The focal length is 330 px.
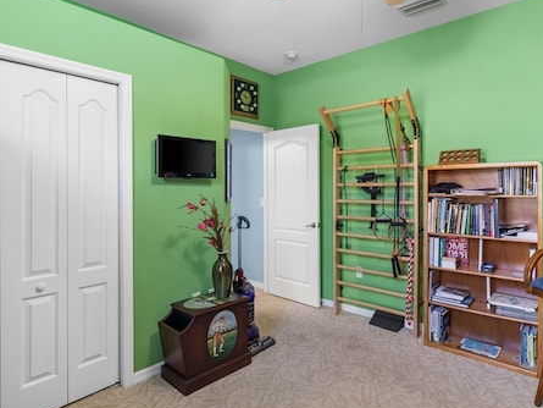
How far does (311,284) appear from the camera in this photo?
3802mm

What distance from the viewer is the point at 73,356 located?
2.27 m

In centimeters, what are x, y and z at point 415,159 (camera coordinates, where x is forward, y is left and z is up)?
(288, -133, 41)

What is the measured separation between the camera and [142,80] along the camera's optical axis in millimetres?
2408

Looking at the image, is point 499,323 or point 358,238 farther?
point 358,238

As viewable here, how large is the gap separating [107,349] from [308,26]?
119 inches

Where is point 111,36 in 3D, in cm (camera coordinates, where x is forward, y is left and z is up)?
(227, 102, 110)

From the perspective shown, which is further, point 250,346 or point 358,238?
point 358,238

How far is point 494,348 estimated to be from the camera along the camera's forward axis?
2.45m

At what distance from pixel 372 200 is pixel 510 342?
165 cm

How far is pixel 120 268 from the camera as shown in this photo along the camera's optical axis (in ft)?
7.91

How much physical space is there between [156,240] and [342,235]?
184 cm

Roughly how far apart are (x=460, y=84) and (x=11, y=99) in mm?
3217

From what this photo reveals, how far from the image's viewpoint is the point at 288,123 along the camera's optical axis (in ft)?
13.6

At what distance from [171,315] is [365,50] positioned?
10.2ft

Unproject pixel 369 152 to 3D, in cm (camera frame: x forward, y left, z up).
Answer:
(334, -103, 55)

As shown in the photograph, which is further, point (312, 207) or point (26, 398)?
point (312, 207)

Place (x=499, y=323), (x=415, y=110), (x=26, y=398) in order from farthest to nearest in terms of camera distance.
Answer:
(x=415, y=110) → (x=499, y=323) → (x=26, y=398)

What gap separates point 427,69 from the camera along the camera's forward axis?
291cm

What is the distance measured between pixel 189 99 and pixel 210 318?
5.35ft

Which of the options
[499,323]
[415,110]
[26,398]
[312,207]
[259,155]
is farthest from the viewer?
[259,155]

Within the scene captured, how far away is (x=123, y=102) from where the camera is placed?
2335 mm

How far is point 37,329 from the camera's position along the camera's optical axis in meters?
2.14
